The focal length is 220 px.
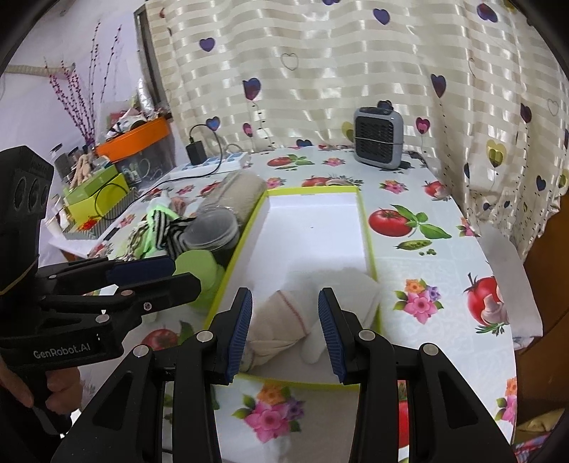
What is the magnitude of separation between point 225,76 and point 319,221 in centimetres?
51.7

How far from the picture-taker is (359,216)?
1.021ft

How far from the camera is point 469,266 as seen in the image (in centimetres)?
20.1

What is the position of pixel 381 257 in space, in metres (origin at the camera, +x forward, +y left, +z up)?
(0.250, -0.121, -0.023)

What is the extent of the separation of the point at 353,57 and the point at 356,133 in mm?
226

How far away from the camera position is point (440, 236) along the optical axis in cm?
25.3

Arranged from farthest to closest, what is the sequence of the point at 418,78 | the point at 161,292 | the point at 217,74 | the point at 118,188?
1. the point at 118,188
2. the point at 217,74
3. the point at 418,78
4. the point at 161,292

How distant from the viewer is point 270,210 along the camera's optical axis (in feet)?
1.195

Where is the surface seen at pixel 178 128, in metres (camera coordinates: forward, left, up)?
(0.638, 0.369, 0.391)

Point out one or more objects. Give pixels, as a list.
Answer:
- shallow lime-edged white box (370, 242)

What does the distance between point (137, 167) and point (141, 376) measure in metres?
0.781

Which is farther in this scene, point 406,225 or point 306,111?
point 306,111

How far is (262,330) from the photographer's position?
15.6 cm

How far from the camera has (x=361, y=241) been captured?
0.275 metres

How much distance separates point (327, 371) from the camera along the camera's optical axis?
162 millimetres

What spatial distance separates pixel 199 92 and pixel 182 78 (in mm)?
81

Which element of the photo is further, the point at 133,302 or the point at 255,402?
the point at 255,402

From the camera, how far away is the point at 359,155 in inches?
18.03
